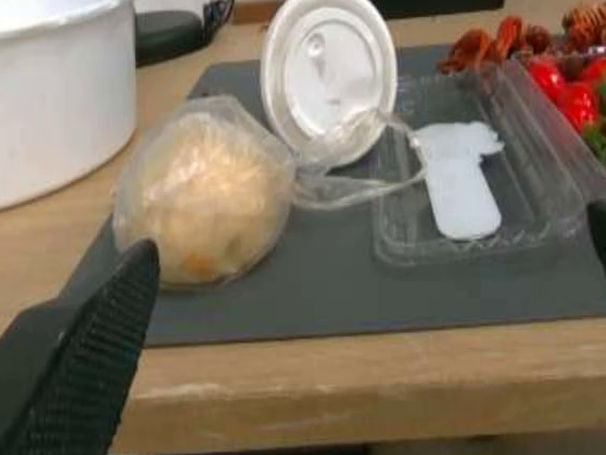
Prompt: Is the camera closer to the spot at [472, 221] than to the spot at [209, 75]? Yes or no?
Response: Yes

Prompt: If I'm looking through this camera, how far away is the lump bag located at [205, 188]?
Response: About 25.2 cm

Prompt: Check whether the distance from the camera to the spot at [282, 298] exceeds 20 cm. Yes or no?
Response: Yes

